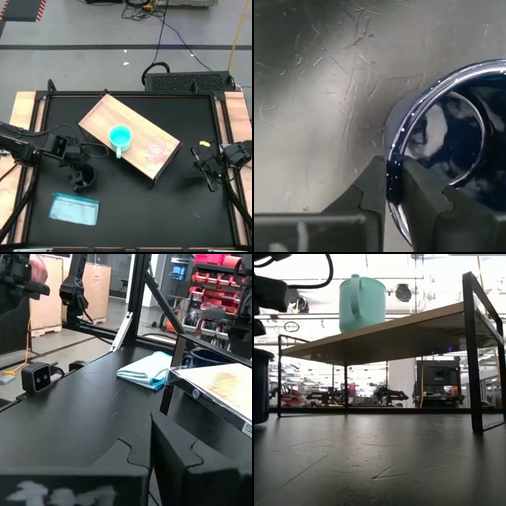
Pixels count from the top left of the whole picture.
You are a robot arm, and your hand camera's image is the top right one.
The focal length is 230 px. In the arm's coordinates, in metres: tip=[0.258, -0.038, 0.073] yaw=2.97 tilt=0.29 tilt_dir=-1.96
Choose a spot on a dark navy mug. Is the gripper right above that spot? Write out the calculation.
Dark navy mug: pixel (497, 140)
Going straight down, the gripper lands at: (379, 145)
Offset right in the picture ≈ 0.081 m
Offset up in the picture ≈ 0.007 m
Picture right, in the arm's axes = (cos(yaw), sin(yaw)) = (cos(2.97), sin(2.97)) = (-0.985, 0.171)
Picture up, in the arm's axes = (-sin(yaw), cos(yaw)) = (-0.171, -0.985)
Move = offset right · picture right + offset up · picture up = 0.081 · (-0.985, 0.171) + 0.007 · (-0.171, -0.985) = (-0.081, 0.007) m
New position = tip + move = (0.258, -0.038) + (-0.081, 0.007) = (0.177, -0.031) m
Length of the move = √((-0.081)² + 0.007²) = 0.081 m
Lined up (within 0.02 m)? 0.081 ≥ 0.02, so no
